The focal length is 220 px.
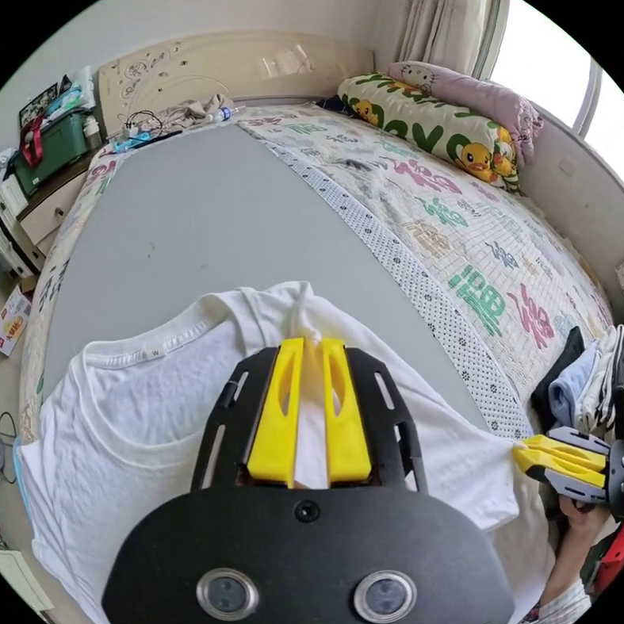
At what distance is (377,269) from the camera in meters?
0.392

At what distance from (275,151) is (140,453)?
943mm

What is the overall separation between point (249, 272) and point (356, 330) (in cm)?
19.6

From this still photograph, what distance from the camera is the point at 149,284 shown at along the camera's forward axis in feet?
1.089

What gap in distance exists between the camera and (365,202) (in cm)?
53.6

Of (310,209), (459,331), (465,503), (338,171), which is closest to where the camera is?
(465,503)

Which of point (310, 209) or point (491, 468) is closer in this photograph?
point (491, 468)

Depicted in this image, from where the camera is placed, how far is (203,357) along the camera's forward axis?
0.867 feet

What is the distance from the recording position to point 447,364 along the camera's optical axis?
0.299 meters

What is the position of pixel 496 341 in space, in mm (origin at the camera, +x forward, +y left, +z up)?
(346, -365, -48)

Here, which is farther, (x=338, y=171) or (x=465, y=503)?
(x=338, y=171)

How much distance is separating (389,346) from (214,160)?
2.720 feet

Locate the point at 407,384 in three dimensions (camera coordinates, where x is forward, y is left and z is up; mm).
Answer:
(258, -122, -91)

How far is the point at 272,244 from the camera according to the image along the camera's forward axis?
0.399 meters

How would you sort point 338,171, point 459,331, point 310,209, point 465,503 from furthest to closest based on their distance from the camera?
1. point 338,171
2. point 310,209
3. point 459,331
4. point 465,503

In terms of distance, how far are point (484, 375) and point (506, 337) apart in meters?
0.142

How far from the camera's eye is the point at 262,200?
48.9cm

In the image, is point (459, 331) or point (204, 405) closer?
point (204, 405)

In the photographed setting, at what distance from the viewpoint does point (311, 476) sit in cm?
19.8

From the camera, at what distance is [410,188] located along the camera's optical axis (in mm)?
641

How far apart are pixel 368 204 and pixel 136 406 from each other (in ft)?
2.069

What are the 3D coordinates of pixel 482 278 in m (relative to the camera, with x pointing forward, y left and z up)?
(0.440, -0.407, 0.090)

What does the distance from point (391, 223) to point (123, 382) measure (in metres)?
0.606
